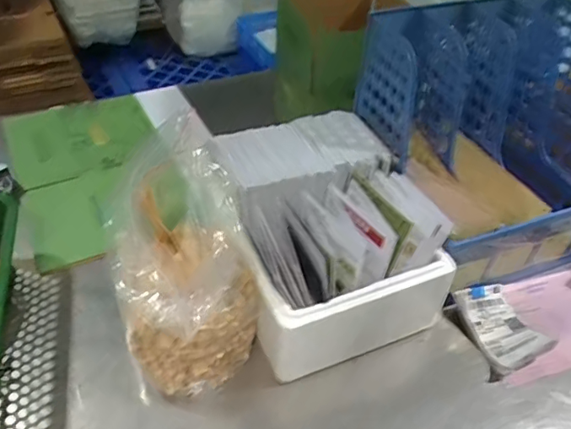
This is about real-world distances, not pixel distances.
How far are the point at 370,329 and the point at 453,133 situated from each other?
280mm

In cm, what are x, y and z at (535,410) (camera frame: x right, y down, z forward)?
(28.9, 22.7, 61.8)

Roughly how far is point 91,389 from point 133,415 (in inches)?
2.39

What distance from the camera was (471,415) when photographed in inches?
24.22

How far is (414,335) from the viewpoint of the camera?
2.235 feet

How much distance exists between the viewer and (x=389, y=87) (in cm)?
65.6

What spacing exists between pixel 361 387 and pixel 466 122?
0.386 m

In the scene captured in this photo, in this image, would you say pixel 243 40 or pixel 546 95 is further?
pixel 243 40

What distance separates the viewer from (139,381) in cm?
62.2

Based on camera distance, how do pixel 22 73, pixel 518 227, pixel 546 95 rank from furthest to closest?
1. pixel 22 73
2. pixel 546 95
3. pixel 518 227

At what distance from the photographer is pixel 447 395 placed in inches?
24.78

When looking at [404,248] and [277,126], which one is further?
[277,126]

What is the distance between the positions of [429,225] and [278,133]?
222 millimetres

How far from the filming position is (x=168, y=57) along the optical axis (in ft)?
6.949

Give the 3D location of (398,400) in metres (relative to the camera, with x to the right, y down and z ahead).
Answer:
(0.132, 0.216, 0.620)

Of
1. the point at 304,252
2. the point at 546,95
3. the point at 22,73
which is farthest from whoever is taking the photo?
the point at 22,73

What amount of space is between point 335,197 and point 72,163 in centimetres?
48.6

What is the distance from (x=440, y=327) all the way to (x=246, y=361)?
0.836 ft

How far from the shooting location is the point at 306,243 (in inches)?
23.03

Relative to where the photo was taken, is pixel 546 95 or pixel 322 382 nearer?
pixel 322 382

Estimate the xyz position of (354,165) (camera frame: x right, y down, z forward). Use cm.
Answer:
(8.5, -6.0, 65.2)

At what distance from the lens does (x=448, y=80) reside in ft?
2.219

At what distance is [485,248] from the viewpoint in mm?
655
